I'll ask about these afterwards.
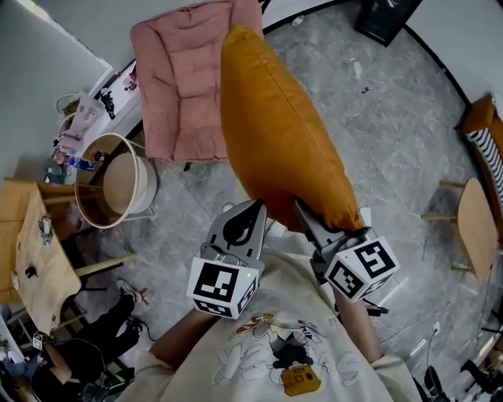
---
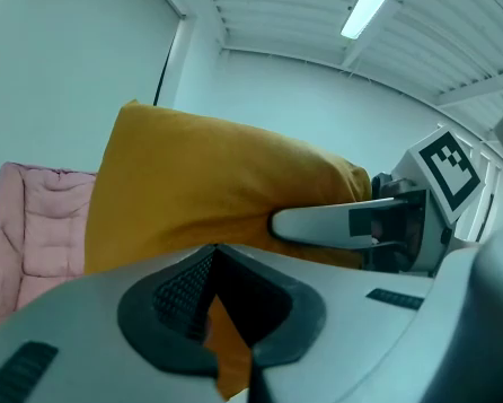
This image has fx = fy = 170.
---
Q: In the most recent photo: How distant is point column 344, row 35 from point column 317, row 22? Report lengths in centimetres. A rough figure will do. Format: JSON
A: {"estimate_cm": 58}
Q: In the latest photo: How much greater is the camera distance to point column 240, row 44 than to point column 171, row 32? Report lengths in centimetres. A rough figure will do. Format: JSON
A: {"estimate_cm": 81}
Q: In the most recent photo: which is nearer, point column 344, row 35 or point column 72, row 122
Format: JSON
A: {"estimate": "point column 72, row 122"}
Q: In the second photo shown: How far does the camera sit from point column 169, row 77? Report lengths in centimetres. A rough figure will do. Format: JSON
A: {"estimate_cm": 140}
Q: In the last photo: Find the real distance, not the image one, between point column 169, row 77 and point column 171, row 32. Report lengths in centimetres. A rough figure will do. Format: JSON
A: {"estimate_cm": 55}
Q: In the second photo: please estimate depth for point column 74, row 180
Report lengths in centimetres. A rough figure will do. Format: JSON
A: {"estimate_cm": 53}
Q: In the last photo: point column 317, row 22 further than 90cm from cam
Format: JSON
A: {"estimate": true}
